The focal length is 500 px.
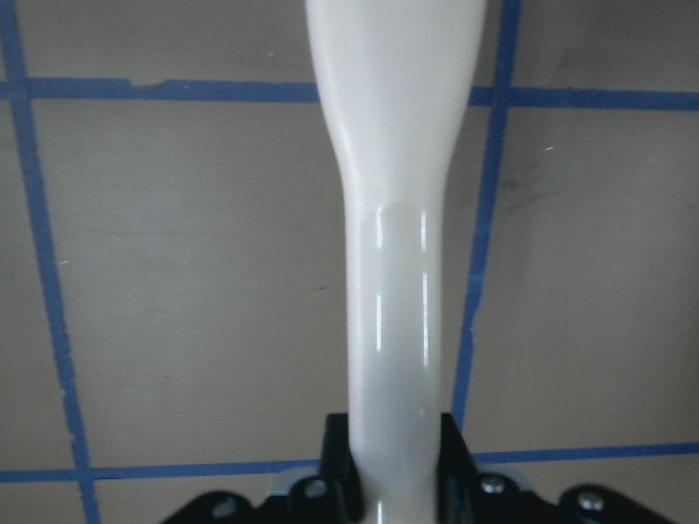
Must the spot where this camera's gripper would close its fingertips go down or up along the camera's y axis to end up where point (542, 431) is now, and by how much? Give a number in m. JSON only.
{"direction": "down", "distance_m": 0.061}

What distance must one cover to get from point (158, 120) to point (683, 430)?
1.327 ft

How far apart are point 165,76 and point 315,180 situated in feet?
0.299

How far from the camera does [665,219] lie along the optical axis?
0.305m

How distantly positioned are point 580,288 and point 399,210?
0.237 metres

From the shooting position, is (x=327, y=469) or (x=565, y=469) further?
(x=565, y=469)

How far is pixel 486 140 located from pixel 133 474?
0.309 m

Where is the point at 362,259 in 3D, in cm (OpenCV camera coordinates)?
(0.2, 0.0, 12.4)

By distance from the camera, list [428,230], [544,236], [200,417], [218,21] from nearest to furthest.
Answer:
1. [428,230]
2. [218,21]
3. [544,236]
4. [200,417]

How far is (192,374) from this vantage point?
12.33 inches

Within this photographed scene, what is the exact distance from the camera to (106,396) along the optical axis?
0.313 m

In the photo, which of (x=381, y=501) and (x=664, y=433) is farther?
(x=664, y=433)

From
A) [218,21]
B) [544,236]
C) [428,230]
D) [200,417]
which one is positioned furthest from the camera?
[200,417]

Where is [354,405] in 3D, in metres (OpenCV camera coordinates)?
(0.000, 0.038, 0.129)

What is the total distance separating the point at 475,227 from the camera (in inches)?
11.64

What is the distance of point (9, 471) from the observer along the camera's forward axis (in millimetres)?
326

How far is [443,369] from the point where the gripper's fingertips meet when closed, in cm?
17.4

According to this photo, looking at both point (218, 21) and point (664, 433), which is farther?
point (664, 433)

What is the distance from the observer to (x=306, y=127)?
0.879 feet

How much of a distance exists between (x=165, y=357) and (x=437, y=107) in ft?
0.823

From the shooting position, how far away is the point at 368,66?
11.6 centimetres

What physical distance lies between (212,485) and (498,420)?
200 millimetres

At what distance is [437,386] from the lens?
131mm

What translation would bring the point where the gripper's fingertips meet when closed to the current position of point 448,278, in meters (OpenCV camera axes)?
(0.045, -0.048, 0.145)

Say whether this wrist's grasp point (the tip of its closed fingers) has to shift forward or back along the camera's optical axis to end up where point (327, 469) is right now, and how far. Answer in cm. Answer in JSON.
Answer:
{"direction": "back", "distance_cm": 3.6}

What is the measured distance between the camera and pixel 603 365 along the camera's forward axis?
0.337 metres

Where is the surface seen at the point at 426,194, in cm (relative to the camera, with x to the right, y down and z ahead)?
(1.7, -1.5, 12.2)
